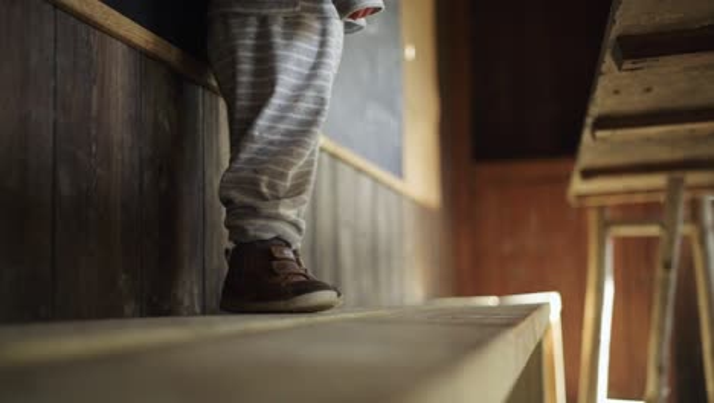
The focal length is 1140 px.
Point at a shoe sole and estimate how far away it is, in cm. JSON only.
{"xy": [287, 304], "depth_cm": 127.7}
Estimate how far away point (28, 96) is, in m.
1.216
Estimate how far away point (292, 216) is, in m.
1.380
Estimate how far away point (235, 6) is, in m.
1.432
